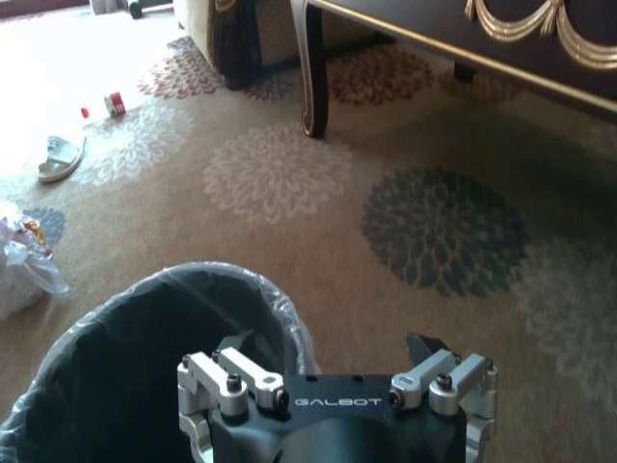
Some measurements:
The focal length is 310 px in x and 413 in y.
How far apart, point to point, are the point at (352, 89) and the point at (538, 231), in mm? 777
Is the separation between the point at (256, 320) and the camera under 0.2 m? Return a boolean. False
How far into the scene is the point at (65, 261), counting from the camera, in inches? 28.6
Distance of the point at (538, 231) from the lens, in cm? 68.2
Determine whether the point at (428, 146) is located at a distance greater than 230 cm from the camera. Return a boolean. False
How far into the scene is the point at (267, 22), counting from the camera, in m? 1.270
